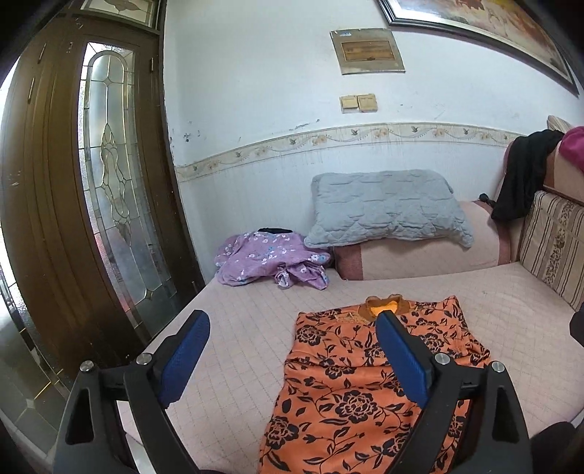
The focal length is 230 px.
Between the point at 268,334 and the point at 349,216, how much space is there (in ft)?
1.50

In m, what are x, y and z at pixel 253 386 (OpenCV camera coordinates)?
(-0.081, 0.287, 0.401)

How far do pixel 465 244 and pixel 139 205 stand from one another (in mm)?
1395

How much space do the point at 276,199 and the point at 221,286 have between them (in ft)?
1.65

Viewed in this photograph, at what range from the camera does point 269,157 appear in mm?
1018

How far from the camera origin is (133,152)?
0.80 meters

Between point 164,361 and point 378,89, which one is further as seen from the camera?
point 378,89

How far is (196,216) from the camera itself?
48.56 inches

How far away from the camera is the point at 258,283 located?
0.84 metres

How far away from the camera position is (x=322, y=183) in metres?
0.90

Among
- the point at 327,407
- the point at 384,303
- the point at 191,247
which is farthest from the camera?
the point at 191,247

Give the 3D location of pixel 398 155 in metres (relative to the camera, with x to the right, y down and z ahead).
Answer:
(0.486, -0.429, 0.867)

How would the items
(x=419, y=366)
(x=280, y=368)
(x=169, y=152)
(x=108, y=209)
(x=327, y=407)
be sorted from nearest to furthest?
(x=419, y=366) < (x=327, y=407) < (x=280, y=368) < (x=108, y=209) < (x=169, y=152)

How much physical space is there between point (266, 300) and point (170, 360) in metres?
0.67

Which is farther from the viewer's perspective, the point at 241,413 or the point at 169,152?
the point at 169,152

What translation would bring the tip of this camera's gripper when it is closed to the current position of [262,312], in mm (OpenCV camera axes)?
(-87, 158, 536)

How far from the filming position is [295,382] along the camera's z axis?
15.48 inches

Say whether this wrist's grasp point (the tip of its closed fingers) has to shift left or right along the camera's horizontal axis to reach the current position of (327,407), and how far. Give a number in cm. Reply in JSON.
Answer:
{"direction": "right", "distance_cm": 6.3}

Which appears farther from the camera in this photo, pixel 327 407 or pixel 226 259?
pixel 226 259

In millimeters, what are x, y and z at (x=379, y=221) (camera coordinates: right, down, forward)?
(289, -92, 690)

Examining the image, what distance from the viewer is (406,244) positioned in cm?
71.6

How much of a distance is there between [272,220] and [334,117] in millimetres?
599

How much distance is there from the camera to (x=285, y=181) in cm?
104.5

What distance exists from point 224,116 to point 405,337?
123.1cm

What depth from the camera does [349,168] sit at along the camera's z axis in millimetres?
948

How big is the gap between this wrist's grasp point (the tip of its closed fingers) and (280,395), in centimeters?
33.3

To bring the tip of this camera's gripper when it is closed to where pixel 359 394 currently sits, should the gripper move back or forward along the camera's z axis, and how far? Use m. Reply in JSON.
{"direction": "forward", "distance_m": 0.200}
